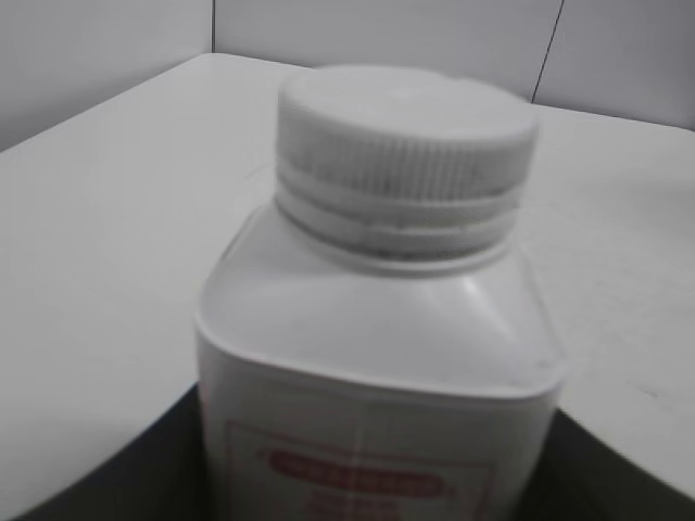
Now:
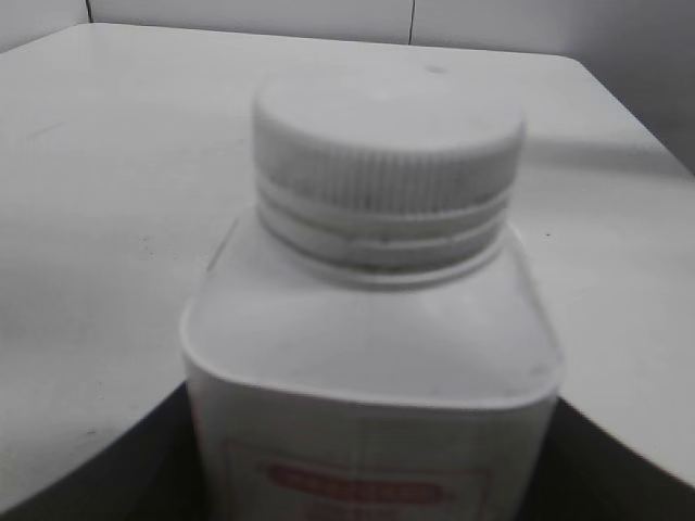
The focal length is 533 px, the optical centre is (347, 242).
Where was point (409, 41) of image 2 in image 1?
[532, 100]
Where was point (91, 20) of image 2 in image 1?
[213, 50]
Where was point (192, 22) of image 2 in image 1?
[314, 63]
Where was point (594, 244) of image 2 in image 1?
out of view
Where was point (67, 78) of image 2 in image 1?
[233, 114]
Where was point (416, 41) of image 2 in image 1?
[537, 100]
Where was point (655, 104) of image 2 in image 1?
out of view
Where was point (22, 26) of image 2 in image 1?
[162, 53]
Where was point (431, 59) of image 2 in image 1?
[563, 121]
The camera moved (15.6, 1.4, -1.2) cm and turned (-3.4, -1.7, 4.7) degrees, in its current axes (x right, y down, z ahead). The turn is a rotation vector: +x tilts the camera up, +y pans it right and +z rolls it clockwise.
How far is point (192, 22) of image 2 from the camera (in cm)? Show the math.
In image 1: (314, 63)
Lens distortion: small
Without the rotation = (314, 63) rotated by (3.4, 1.7, -4.7) degrees = (313, 30)
Parallax in x = 313 − 192 = 121 px
Pixels from centre = 313 − 347 = -34 px
Depth = (focal length × move right − pixels from centre × move ahead) ÷ parallax = (533 × 15.6 − (-34) × (-1.2)) ÷ 121 = (8314.8 − 40.8) ÷ 121 = 8274 ÷ 121 = 68.4 cm
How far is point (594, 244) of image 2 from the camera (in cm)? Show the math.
In image 1: out of view, so can't triangulate
Depth ≈ 28.8 cm
